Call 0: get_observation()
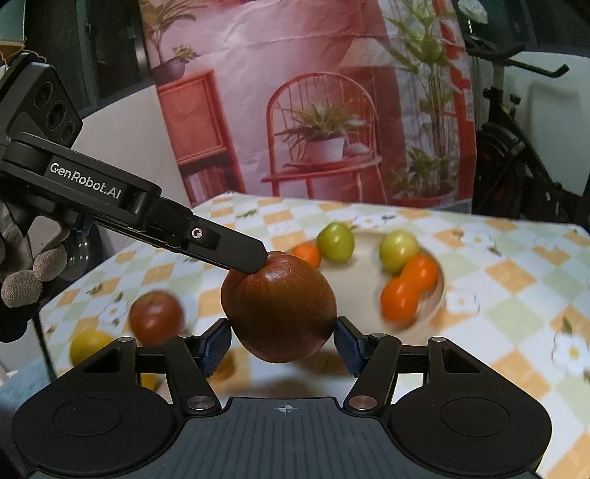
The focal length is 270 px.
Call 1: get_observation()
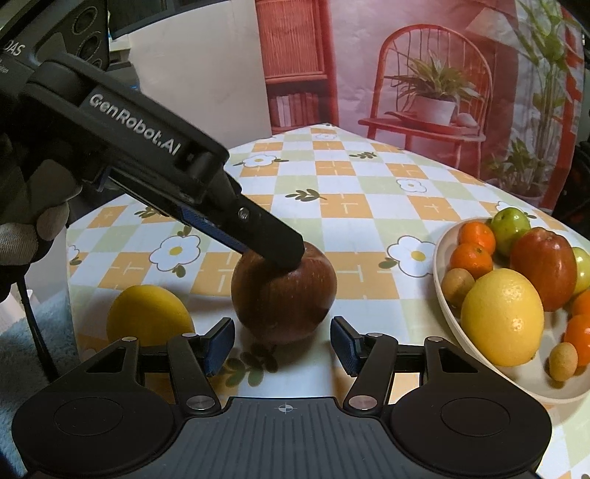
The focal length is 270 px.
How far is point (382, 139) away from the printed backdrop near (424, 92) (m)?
approximately 0.22 m
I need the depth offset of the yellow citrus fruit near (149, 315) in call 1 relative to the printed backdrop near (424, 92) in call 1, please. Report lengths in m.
approximately -0.50 m
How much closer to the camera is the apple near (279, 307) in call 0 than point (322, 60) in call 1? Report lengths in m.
0.52 m
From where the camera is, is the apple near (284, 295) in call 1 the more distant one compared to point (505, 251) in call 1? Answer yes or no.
no
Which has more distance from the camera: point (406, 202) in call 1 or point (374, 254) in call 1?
point (406, 202) in call 1
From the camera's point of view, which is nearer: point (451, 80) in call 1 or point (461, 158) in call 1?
point (451, 80) in call 1
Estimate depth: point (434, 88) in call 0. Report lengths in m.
approximately 0.82 m
